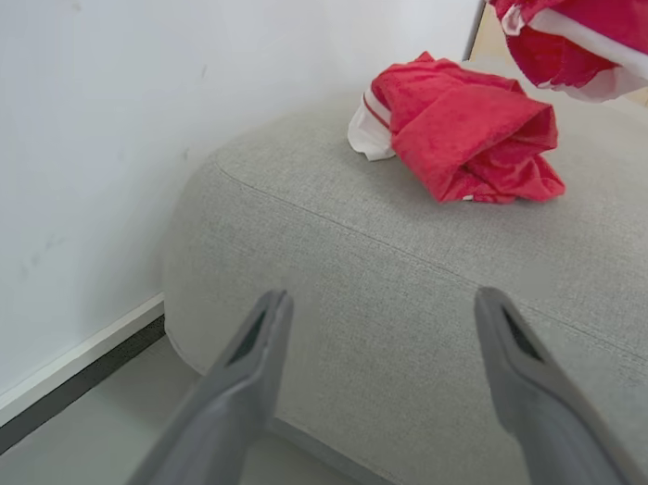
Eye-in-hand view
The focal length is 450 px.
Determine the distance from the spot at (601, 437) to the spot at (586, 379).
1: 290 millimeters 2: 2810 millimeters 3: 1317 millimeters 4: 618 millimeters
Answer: 1
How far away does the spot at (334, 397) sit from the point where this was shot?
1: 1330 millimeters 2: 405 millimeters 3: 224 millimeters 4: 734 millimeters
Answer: 2
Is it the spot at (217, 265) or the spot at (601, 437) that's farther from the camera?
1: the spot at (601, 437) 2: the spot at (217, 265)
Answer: 2
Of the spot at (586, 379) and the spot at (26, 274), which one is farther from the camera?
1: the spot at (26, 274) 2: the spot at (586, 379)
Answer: 1
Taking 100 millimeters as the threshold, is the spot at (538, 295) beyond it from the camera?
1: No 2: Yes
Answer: 2
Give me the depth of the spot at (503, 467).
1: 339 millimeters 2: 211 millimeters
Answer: 1
